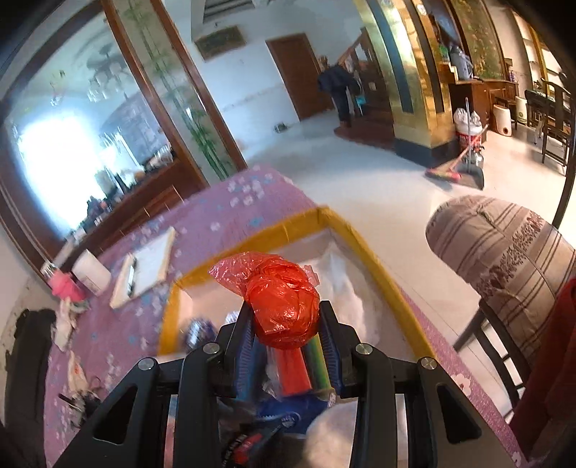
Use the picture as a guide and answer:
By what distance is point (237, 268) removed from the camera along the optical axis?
0.12 m

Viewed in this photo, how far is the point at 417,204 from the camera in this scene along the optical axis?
131.0 centimetres

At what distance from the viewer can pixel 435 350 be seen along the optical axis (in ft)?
0.45

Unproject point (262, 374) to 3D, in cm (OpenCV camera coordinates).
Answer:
(-1.7, 9.9, 15.4)

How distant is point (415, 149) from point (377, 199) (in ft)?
2.36

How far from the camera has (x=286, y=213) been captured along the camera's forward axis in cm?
36.7

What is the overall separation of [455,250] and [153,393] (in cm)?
58.8

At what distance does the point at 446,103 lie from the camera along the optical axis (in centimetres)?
118.6

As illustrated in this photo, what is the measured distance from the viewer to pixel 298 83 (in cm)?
370.8

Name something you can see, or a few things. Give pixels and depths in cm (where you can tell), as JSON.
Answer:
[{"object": "cushioned chair", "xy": [504, 259]}, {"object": "crumpled red plastic bag", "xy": [284, 306], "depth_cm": 10.4}]

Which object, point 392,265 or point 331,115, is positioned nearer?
point 392,265

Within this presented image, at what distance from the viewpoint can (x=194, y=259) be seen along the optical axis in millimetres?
380

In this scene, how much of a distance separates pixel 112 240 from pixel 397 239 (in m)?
1.67

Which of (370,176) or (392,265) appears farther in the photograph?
(370,176)

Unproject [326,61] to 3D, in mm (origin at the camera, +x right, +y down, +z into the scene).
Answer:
(565, -2517, 2125)

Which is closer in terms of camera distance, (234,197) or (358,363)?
(358,363)

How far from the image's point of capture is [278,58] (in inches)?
127.97

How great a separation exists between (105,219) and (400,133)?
2.37 metres
